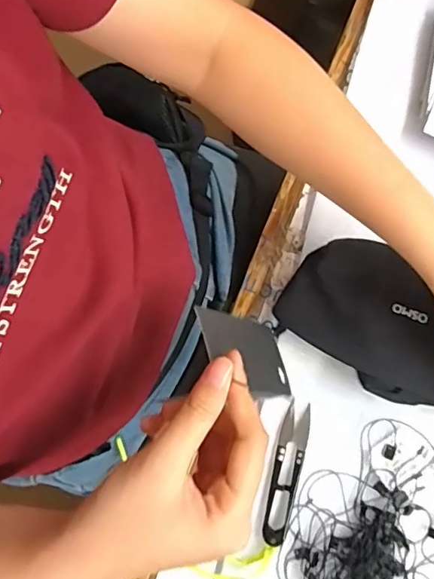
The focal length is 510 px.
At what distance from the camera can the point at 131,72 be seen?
1.578 ft

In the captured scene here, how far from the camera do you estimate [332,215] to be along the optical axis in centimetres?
43.0

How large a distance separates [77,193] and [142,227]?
5.8 cm

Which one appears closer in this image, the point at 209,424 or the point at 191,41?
the point at 209,424

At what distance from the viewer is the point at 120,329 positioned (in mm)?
324

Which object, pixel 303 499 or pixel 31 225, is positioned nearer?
pixel 31 225

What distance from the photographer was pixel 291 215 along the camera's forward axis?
44.1 cm

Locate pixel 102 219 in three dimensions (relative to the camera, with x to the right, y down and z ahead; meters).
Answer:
(-0.070, -0.045, 0.319)

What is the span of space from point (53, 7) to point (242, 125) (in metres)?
0.14

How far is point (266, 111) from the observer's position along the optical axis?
1.063 feet

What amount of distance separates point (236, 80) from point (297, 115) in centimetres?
4.6

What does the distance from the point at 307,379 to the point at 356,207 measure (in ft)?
0.50

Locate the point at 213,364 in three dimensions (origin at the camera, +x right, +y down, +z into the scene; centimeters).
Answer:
(-0.1, 3.8, 27.1)

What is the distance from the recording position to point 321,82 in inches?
12.17

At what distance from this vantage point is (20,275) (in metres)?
0.29

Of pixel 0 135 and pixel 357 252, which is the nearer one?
pixel 0 135

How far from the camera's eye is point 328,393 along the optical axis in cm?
41.5

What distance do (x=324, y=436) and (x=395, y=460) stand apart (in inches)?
2.21

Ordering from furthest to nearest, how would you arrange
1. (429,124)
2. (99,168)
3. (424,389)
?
(429,124), (424,389), (99,168)

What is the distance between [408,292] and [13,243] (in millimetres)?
272

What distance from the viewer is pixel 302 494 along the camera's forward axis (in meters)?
0.41

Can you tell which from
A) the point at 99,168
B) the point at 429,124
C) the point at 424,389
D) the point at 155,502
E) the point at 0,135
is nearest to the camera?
the point at 0,135

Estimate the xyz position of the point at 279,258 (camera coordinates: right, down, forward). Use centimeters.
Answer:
(5.4, -2.7, 43.8)
